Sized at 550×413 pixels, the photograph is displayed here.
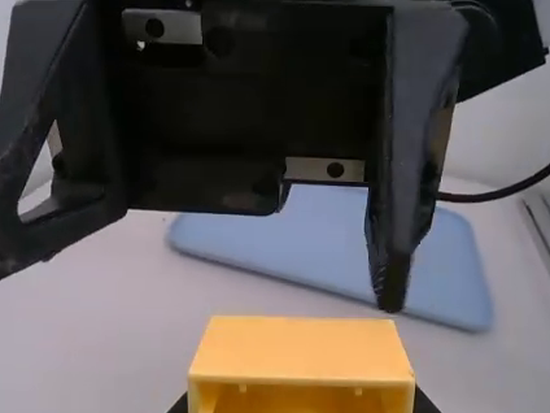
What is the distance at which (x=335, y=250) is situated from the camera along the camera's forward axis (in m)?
0.62

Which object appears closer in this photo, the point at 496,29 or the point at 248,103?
the point at 248,103

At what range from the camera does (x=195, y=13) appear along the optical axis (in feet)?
0.50

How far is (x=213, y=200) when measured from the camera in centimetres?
16.9

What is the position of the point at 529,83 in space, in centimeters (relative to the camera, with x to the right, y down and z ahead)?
(41.7, -20.0, 81.6)

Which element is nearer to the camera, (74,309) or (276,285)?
(74,309)

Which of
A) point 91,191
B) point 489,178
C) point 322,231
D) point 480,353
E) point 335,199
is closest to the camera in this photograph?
point 91,191

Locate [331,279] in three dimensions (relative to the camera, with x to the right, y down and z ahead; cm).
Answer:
(6.4, 8.3, 56.8)

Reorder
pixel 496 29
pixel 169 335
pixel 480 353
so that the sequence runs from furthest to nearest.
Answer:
pixel 480 353
pixel 169 335
pixel 496 29

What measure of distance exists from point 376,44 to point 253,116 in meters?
0.04

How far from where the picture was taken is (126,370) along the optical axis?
1.361 ft

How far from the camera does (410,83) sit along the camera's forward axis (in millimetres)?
111

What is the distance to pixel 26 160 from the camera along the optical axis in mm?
110

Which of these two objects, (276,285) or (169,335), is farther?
(276,285)

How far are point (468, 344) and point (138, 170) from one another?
460 millimetres

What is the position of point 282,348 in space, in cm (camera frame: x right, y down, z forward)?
(0.1, 2.1, 7.3)

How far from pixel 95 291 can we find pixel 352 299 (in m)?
0.27

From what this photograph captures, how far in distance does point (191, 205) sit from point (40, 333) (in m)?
0.33

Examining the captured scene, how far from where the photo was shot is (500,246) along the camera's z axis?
2.396 feet

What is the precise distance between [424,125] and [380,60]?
0.05 meters

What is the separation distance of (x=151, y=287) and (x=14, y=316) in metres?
0.12

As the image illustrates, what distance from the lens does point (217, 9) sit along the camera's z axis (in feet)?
0.48

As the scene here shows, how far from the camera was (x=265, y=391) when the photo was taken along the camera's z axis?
0.07m
